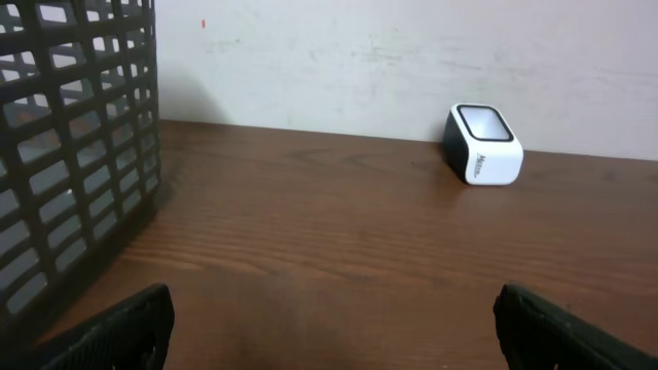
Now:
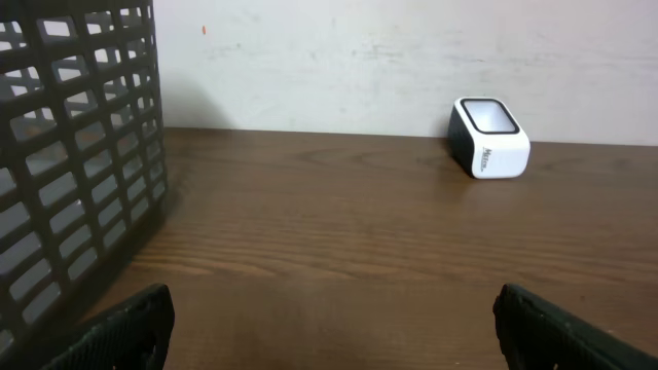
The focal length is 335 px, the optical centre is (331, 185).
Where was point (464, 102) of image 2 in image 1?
[460, 108]
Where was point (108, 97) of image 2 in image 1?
[104, 86]
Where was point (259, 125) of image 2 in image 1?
[255, 122]
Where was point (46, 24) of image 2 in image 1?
[42, 8]
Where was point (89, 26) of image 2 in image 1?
[89, 13]
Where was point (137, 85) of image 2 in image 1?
[134, 76]
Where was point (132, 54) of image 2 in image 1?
[130, 44]
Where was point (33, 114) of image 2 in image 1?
[25, 100]
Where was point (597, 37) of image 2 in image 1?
[592, 51]
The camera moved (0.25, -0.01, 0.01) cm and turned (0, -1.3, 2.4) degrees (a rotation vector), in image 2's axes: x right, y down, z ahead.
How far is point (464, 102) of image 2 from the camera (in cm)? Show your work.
Same point in image 1: (460, 108)
Lens distortion: small
Corrected for the turn = (460, 108) rotated by (0, 1.3, -2.4) degrees = (465, 102)
Disparity in x = 465 - 464 = 1 px, too small to triangulate
Estimated depth ~ 51.9 cm
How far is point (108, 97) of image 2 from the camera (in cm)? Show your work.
Same point in image 1: (104, 86)
Lens distortion: small
Corrected for the turn = (104, 86) rotated by (0, 1.3, -2.4) degrees = (111, 97)
Disparity in x = 111 - 108 = 3 px, too small to triangulate
Estimated depth ~ 26.5 cm
